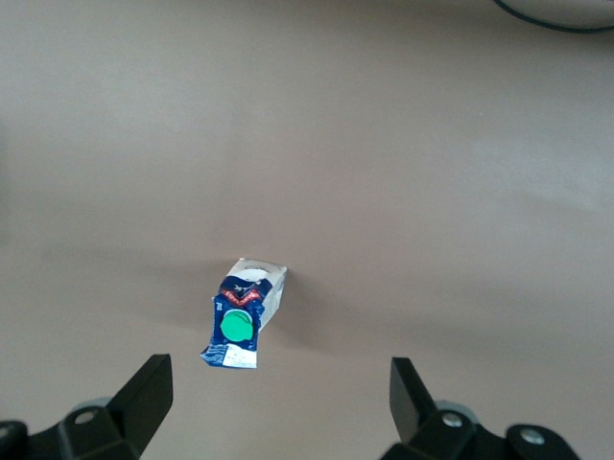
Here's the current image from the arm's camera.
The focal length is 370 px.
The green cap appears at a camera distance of 397mm.
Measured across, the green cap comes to 35mm.
